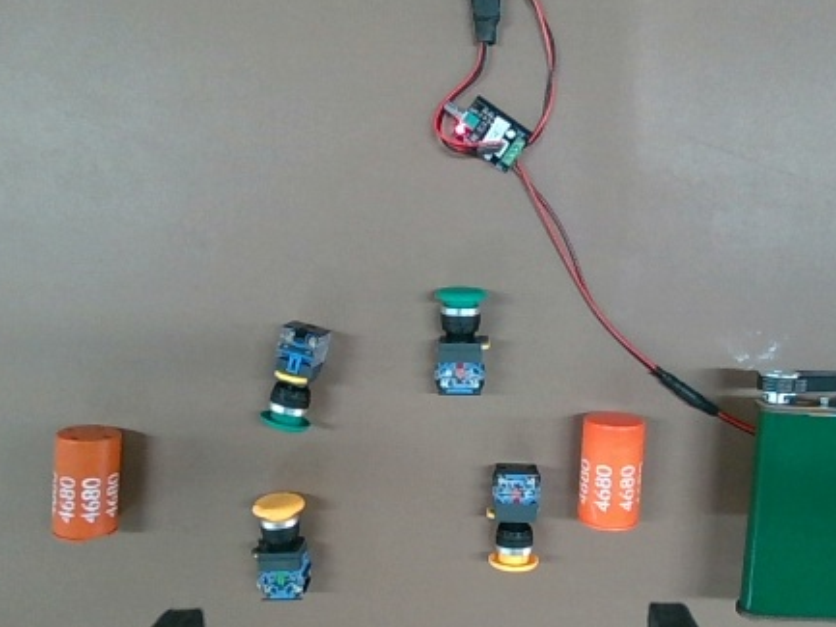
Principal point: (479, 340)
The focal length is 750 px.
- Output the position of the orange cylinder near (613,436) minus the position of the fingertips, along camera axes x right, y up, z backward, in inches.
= (4.2, -0.3, -14.9)
